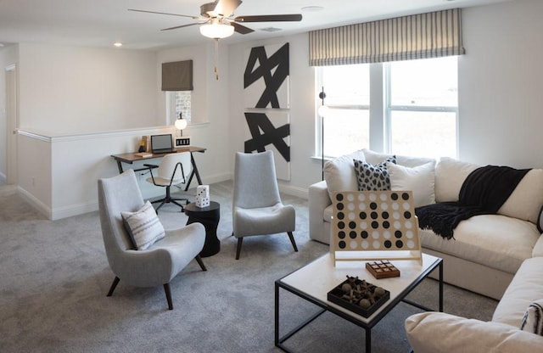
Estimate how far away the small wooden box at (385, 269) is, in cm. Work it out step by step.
Opposite edges: (367, 271), (398, 268)
Physical size ≈ 17.9 cm
Apparent size = √((398 - 367)² + (271 - 268)²) = 31 px
Focal length ≈ 390 px
Distance from the camera = focal length × physical size / apparent size = 390 × 17.9 / 31 = 225.2 cm
